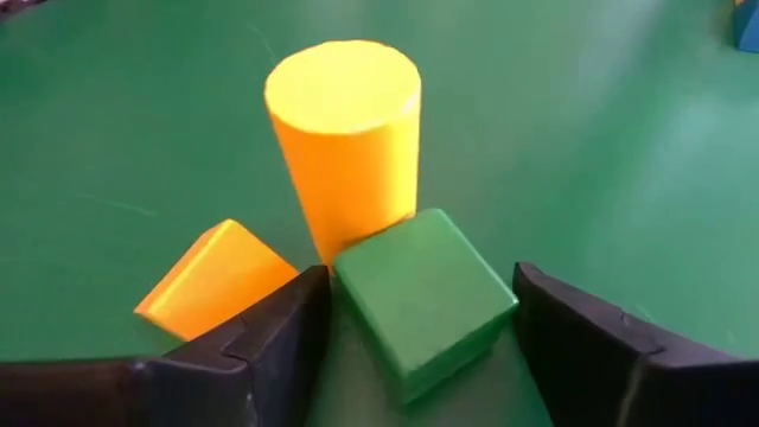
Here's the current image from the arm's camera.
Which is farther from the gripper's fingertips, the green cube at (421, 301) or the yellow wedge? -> yellow wedge
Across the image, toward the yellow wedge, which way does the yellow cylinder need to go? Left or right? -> left
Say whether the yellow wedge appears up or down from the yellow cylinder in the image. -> down
